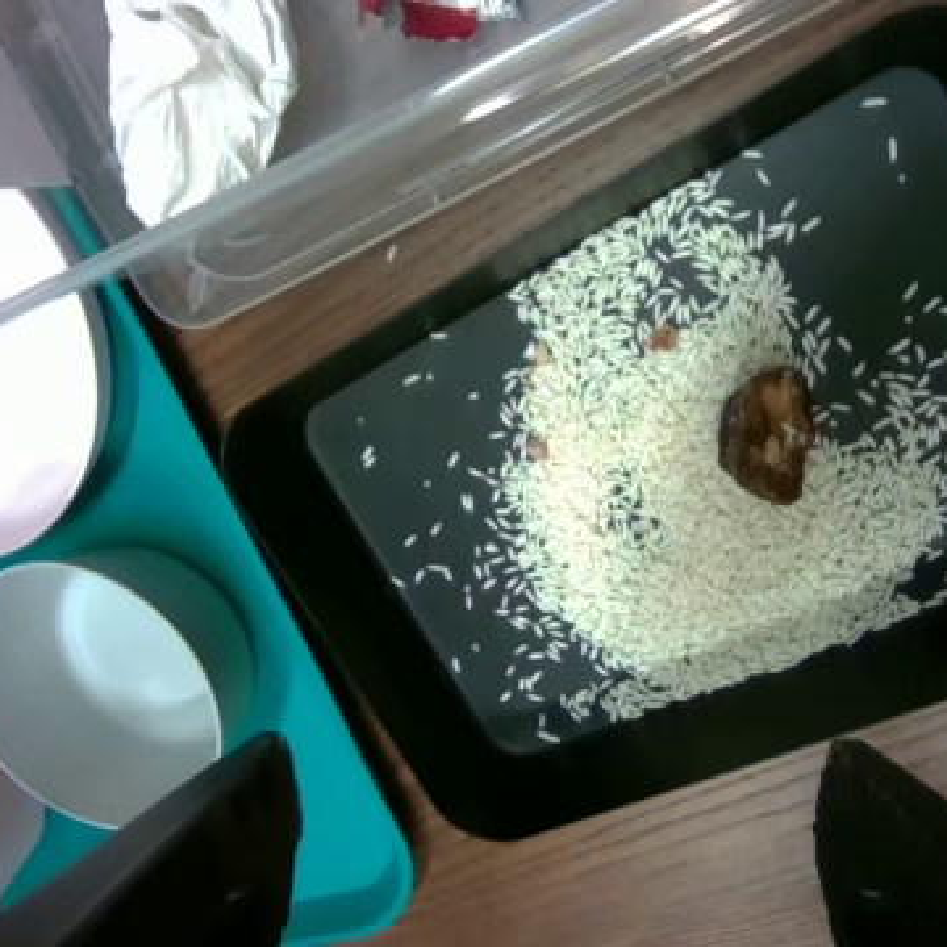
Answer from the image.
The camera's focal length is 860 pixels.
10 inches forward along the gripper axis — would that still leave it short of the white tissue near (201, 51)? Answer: No
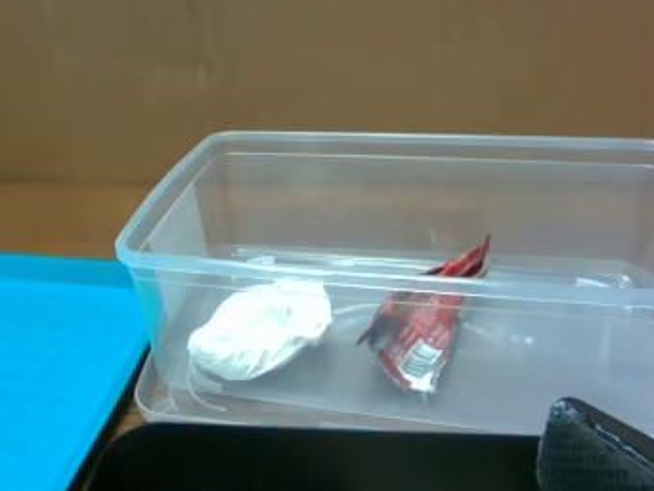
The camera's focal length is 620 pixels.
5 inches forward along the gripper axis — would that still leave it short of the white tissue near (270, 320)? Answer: Yes
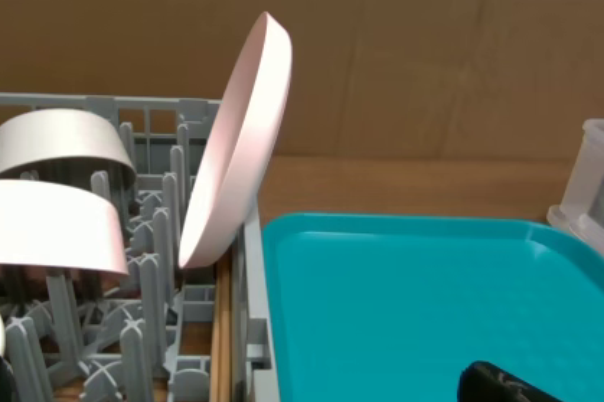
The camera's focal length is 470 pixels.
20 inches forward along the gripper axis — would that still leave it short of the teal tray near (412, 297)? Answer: No
